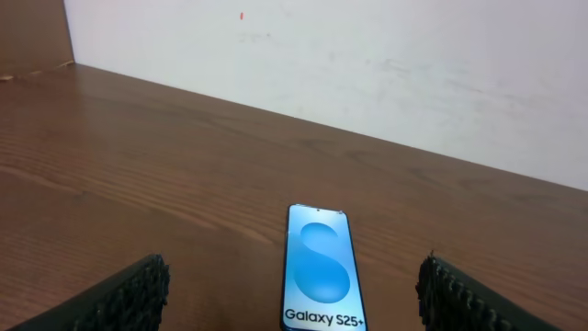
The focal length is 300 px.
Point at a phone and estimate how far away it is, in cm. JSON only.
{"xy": [322, 291], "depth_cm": 27.7}
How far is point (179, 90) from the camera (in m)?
0.621
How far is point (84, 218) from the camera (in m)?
0.302
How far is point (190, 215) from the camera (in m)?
0.335
